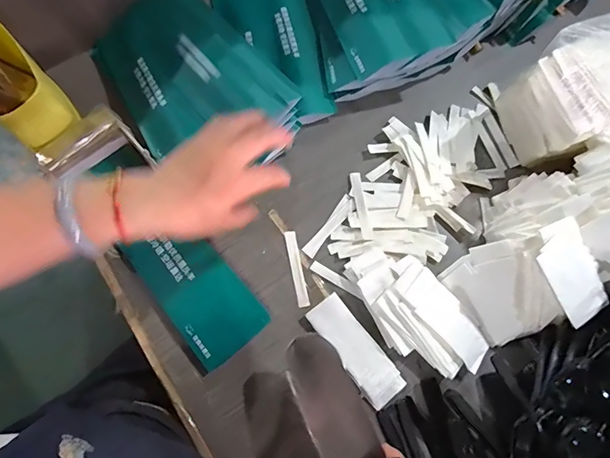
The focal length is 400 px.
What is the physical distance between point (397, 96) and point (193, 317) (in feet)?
1.280

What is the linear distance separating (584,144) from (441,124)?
0.165 metres

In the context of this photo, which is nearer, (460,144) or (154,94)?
(154,94)

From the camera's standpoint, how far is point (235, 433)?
0.428m

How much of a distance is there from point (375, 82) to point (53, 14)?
42.0 centimetres

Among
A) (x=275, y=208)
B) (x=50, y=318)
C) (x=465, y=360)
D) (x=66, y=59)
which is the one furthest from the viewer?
(x=50, y=318)

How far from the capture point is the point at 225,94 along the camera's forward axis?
45.5 cm

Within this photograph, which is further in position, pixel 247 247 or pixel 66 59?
pixel 66 59

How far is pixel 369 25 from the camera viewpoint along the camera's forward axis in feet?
1.711

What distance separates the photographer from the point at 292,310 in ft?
1.519

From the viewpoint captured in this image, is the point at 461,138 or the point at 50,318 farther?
the point at 50,318

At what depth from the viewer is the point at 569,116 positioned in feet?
1.410

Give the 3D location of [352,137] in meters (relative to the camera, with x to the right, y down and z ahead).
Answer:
(0.063, -0.122, 0.534)

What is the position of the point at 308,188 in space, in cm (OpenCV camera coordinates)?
(0.4, -5.1, 50.6)

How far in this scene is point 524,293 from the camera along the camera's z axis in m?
0.430

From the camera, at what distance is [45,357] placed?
962mm

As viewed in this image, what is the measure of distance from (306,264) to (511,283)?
9.02 inches

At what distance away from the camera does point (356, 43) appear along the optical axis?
520 millimetres

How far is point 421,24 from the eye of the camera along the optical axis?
0.501 metres

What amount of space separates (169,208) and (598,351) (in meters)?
0.420

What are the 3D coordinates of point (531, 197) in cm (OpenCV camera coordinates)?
(26.5, -3.7, 46.9)

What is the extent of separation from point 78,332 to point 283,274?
758mm

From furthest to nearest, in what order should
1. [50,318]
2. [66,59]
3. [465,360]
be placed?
1. [50,318]
2. [66,59]
3. [465,360]
